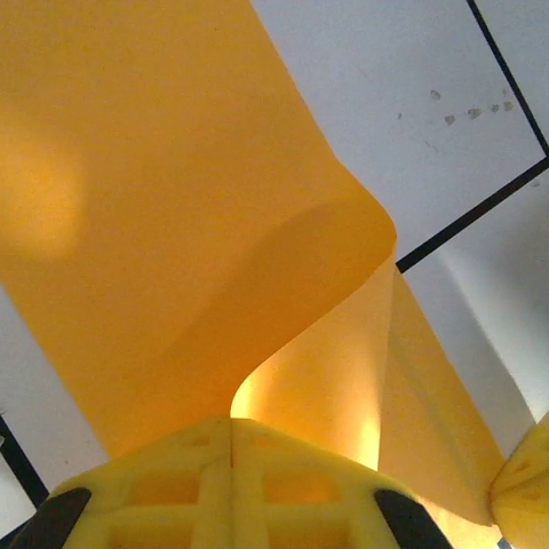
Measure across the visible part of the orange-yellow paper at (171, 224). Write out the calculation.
True span ~ 9.7 cm
Opposite edges: (24, 317), (319, 131)
Span in pixels = sqrt((319 - 24)**2 + (317 - 131)**2) = 349 px
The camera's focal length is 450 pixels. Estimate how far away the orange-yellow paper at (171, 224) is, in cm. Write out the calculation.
Distance = focal length * true span / span in pixels = 450 * 9.7 / 349 = 12.5 cm
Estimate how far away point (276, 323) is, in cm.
12.3
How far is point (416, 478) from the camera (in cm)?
13.2
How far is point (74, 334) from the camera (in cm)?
10.7
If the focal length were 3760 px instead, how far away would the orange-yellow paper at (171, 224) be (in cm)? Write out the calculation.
Distance = focal length * true span / span in pixels = 3760 * 9.7 / 349 = 104.5 cm
